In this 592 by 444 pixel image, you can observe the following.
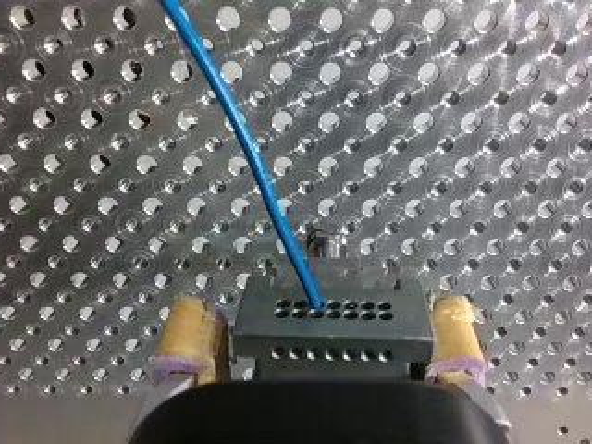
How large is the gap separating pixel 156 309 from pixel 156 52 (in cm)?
12.6

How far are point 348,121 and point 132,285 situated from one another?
0.13m

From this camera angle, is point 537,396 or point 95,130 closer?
point 95,130

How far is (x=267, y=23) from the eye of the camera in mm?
222

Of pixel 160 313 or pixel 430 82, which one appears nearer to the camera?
pixel 430 82

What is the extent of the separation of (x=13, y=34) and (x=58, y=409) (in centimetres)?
19.9

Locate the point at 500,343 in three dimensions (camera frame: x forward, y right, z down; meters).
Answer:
(0.291, 0.108, 0.064)

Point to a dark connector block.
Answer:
[335, 348]

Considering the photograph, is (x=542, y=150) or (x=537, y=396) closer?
(x=542, y=150)

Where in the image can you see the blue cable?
(261, 185)

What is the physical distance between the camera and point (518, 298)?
10.97 inches

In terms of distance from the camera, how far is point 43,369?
0.30 m

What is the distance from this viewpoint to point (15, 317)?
0.28 meters

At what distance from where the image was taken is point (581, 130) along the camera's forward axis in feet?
0.79

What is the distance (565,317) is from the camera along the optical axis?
0.930 ft

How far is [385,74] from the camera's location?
231mm

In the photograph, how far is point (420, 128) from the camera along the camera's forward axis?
0.791 feet

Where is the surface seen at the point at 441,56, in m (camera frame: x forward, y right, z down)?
(0.227, 0.059, -0.067)

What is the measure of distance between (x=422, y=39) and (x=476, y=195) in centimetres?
7.5
